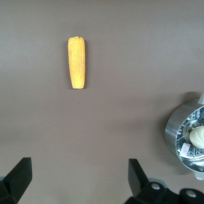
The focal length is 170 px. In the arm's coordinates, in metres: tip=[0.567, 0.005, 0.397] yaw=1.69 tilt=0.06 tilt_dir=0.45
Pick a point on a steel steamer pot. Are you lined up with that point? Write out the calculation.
Steel steamer pot: at (176, 140)
Going straight down, the gripper lands at: (85, 99)
Gap right in the image: about 0.281 m
Gap up in the image: about -0.122 m
Image right, in the arm's axes = (cos(yaw), sin(yaw)) = (cos(1.69), sin(1.69)) = (-0.119, 0.993)
Image up, in the arm's axes = (-sin(yaw), cos(yaw)) = (-0.993, -0.119)
Move = gap right * image right + gap up * image up = 0.281 * (-0.119, 0.993) + (-0.122) * (-0.993, -0.119) = (0.088, 0.294) m
Target = tip + move = (0.567, 0.005) + (0.088, 0.294) = (0.655, 0.299) m
Distance to move = sqrt(0.088^2 + 0.294^2) = 0.307 m
Lined up (within 0.02 m)? 0.307 >= 0.02, so no
